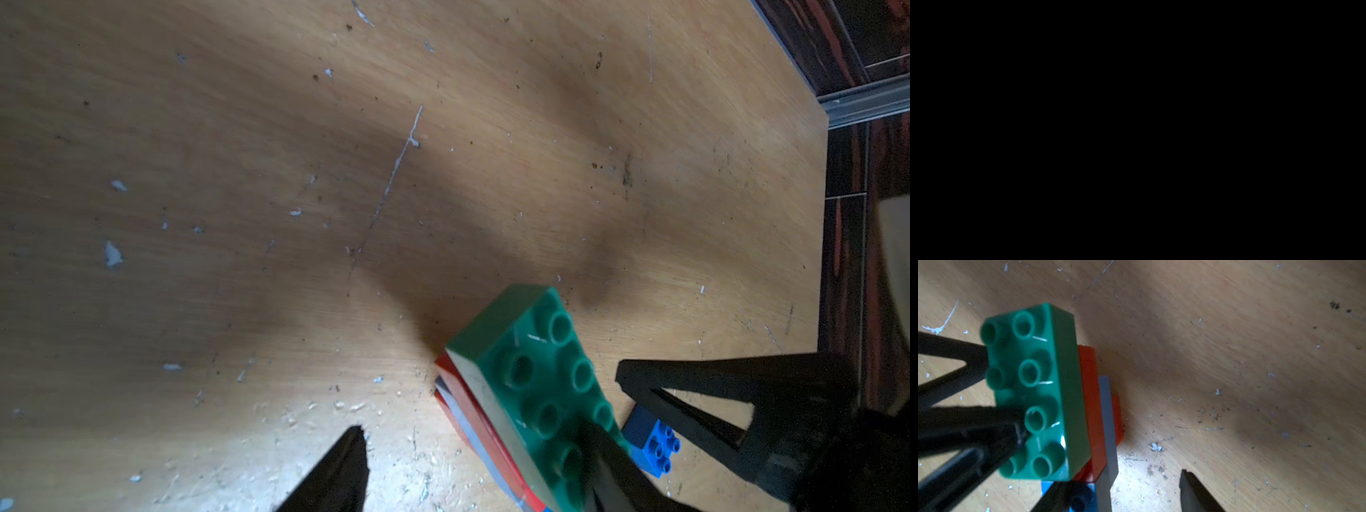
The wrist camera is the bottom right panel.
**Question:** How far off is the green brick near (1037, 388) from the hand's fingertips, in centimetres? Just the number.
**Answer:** 6.0

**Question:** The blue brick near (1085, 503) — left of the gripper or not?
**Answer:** Yes

